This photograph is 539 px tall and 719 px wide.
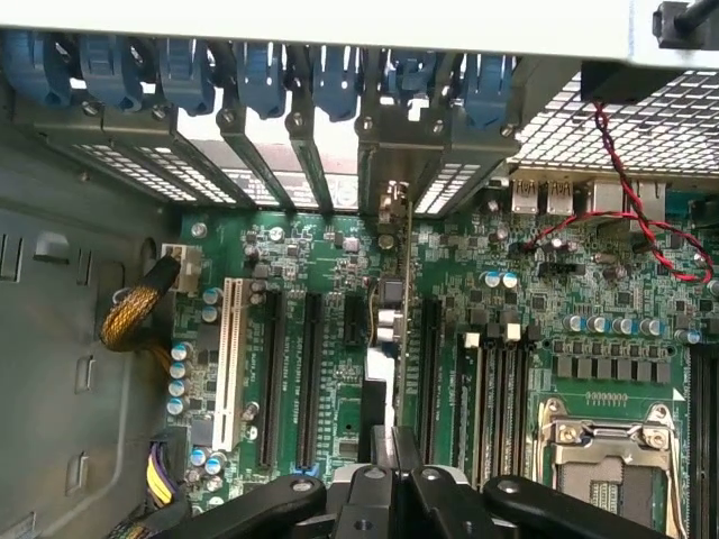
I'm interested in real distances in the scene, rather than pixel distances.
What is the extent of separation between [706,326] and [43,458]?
307 mm

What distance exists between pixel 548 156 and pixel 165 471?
0.220 metres

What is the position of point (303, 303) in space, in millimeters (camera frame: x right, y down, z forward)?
(-29, 15, 236)

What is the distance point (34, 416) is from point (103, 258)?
0.065m

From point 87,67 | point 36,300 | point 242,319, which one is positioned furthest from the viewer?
point 242,319

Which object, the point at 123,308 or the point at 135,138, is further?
the point at 123,308

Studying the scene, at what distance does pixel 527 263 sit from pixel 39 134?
21.7 cm

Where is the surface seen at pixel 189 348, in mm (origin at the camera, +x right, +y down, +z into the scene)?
(-88, 39, 230)

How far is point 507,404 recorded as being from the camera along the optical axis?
0.231 meters

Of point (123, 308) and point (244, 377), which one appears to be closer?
point (123, 308)

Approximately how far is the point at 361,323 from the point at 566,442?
12.2cm

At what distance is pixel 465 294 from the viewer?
236 mm

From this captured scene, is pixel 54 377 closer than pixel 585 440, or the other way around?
pixel 54 377

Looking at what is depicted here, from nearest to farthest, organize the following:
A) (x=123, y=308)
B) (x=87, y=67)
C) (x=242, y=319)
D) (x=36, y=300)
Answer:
(x=87, y=67) → (x=36, y=300) → (x=123, y=308) → (x=242, y=319)

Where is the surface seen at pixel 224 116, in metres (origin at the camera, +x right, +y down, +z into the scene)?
(-0.039, -0.046, 0.129)

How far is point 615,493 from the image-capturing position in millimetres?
227

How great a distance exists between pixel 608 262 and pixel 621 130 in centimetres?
9.7

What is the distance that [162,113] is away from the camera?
12.8 centimetres

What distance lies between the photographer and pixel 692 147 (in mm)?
170

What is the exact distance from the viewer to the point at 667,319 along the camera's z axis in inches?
9.22

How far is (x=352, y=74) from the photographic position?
0.117 meters

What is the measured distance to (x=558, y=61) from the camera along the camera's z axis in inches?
4.51

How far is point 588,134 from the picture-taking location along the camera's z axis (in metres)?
0.163
